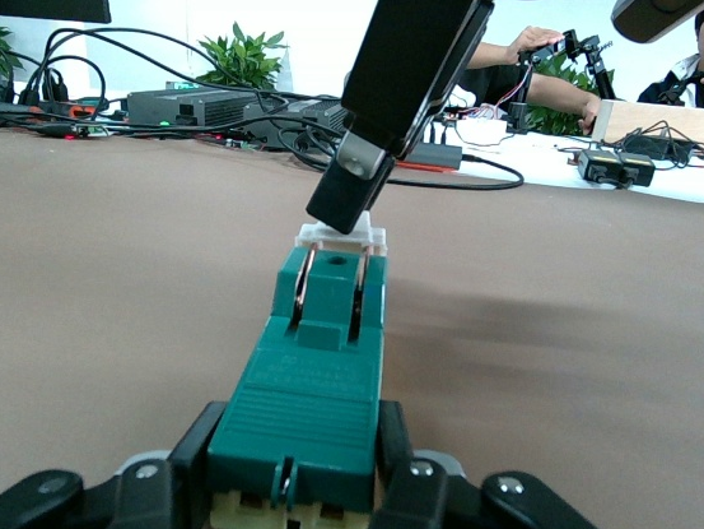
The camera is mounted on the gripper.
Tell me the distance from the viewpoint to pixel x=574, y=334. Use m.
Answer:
Somewhere near 0.263 m.
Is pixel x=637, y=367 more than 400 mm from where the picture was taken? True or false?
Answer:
false
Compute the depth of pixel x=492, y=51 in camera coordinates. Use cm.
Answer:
Pixel x=492, y=51 sits about 139.7 cm away.
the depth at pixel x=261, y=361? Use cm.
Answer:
Estimated at 16.2 cm.
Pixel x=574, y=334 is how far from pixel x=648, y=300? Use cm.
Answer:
Roughly 8.8 cm in a straight line.
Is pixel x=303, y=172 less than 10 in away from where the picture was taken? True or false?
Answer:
false
